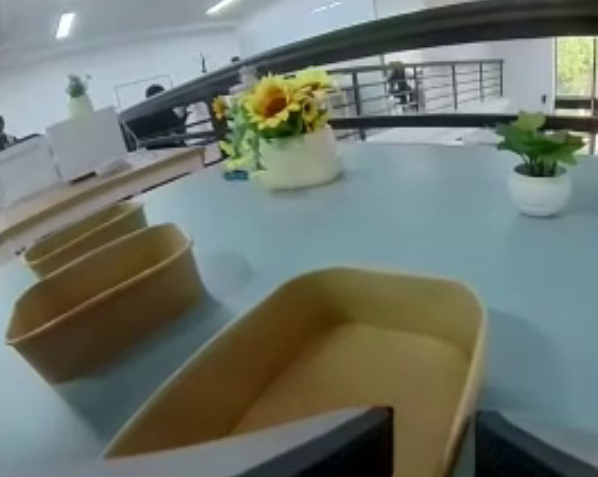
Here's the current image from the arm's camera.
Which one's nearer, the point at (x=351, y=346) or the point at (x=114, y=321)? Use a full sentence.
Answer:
Between the point at (x=114, y=321) and the point at (x=351, y=346), the nearer to the camera turns out to be the point at (x=351, y=346).
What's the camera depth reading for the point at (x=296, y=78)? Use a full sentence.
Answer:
The estimated depth of the point at (x=296, y=78) from the camera is 473 millimeters.
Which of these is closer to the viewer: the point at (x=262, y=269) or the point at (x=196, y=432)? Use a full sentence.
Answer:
Of the point at (x=262, y=269) and the point at (x=196, y=432), the one in front from the camera's view is the point at (x=196, y=432).
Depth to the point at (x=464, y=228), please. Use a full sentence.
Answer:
From the lens, the point at (x=464, y=228) is about 290 millimeters away.
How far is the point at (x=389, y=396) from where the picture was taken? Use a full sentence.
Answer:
The z-distance from the camera to the point at (x=389, y=396) is 154 millimeters.
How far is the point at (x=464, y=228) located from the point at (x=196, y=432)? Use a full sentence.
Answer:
A straight line from the point at (x=464, y=228) to the point at (x=196, y=432) would be 261 millimeters long.
